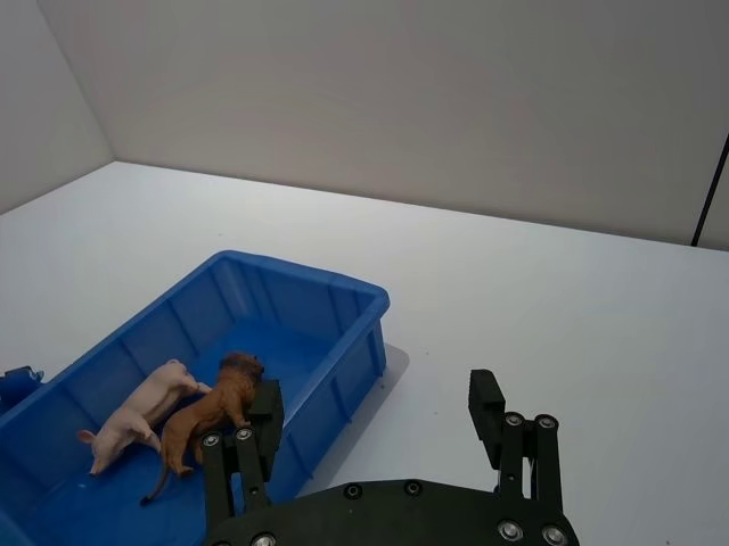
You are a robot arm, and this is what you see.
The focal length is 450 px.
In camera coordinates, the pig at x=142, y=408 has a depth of 319 millimetres.
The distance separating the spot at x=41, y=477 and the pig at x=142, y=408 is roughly 74 millimetres.
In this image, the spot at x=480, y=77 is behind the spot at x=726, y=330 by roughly 103 millimetres.
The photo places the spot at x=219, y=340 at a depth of 408 millimetres.
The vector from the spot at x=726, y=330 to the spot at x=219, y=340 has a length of 411 millimetres.
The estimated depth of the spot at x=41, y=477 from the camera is 300 millimetres.
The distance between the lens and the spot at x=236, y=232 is 577 millimetres.
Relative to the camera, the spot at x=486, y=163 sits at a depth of 486 millimetres.
